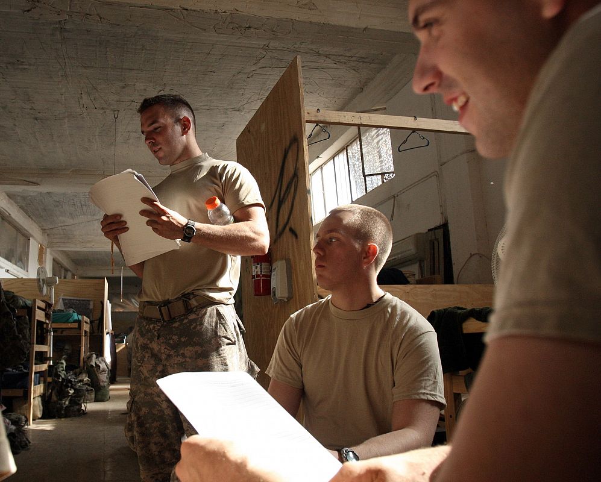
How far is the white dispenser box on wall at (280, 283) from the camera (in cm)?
347.3
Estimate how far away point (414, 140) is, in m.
5.895
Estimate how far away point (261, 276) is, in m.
3.846
